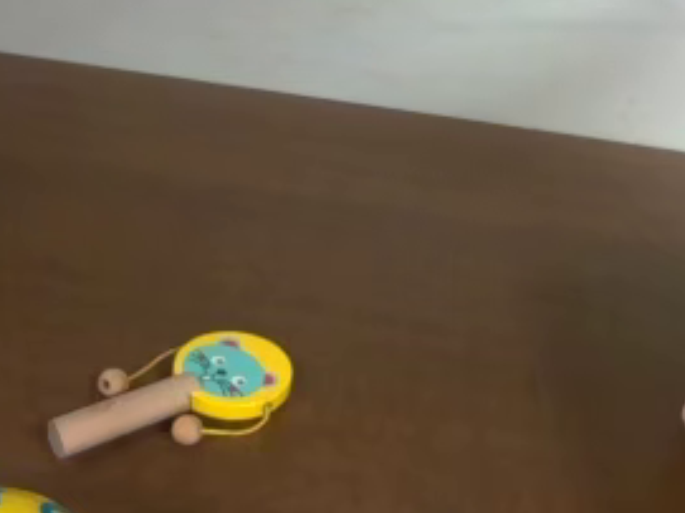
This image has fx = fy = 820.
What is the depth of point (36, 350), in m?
0.35
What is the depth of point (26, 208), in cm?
44.8
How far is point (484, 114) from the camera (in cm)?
62.2
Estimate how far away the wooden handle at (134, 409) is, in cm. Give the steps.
True span ~ 5.6 cm
Opposite edges: (52, 440), (195, 388)
Apparent span = sqrt((195 - 52)**2 + (440 - 388)**2) = 152 px
Distance = focal length * true span / apparent span = 820 * 5.6 / 152 = 30.2 cm
